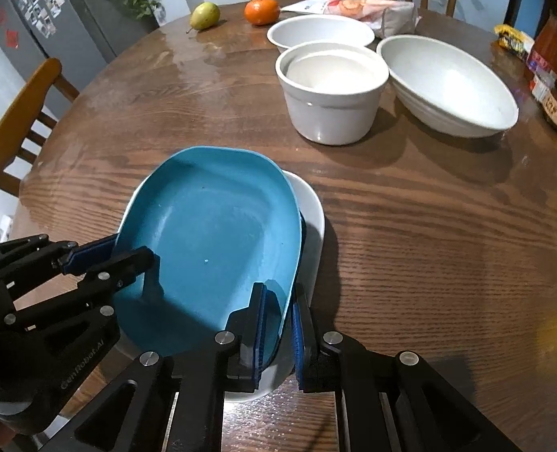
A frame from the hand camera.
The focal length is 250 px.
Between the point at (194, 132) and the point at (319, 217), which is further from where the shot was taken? The point at (194, 132)
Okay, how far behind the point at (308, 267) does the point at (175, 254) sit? 0.9 inches
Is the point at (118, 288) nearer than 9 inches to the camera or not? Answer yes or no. Yes
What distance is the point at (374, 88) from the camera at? 5.3 inches
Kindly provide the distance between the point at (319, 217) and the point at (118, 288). 4.9 inches
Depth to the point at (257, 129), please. 8.5 inches
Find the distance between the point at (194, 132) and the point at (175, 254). 5.4 inches
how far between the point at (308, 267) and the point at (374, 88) 4.7 inches
